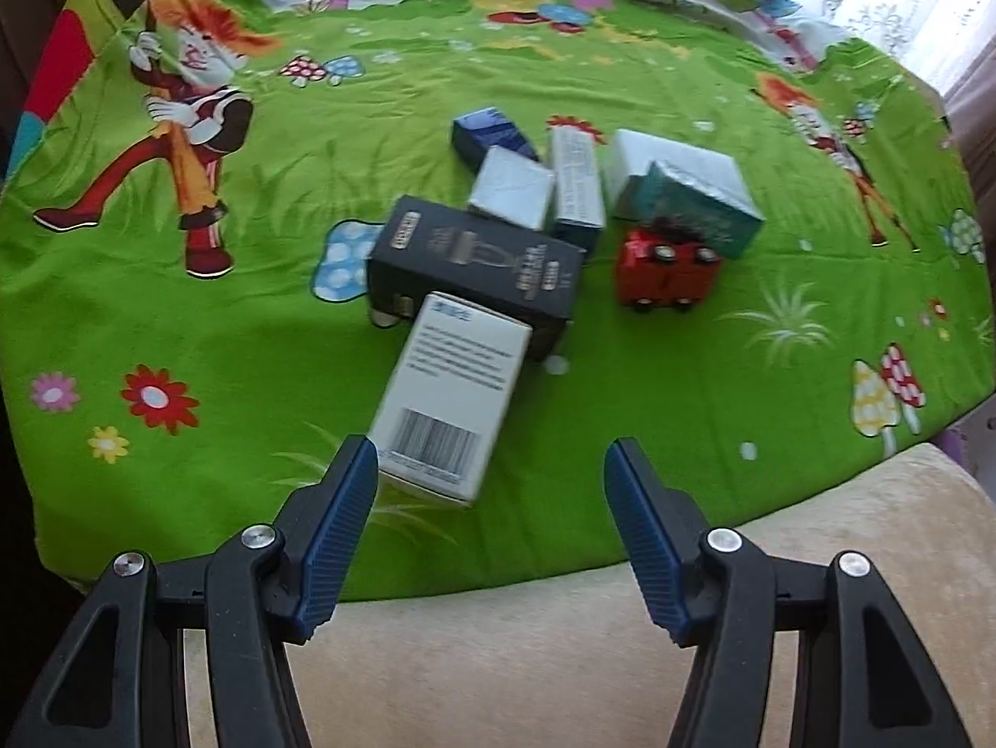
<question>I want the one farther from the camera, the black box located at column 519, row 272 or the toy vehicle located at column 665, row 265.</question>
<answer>The toy vehicle.</answer>
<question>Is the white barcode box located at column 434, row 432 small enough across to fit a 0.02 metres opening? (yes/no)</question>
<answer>No.</answer>
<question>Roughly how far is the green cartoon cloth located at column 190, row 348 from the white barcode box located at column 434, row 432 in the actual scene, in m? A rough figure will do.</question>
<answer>Around 0.12 metres.</answer>
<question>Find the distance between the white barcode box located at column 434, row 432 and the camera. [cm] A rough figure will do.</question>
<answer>Around 15 centimetres.</answer>
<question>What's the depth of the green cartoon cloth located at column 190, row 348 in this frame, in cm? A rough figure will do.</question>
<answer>Around 19 centimetres.</answer>
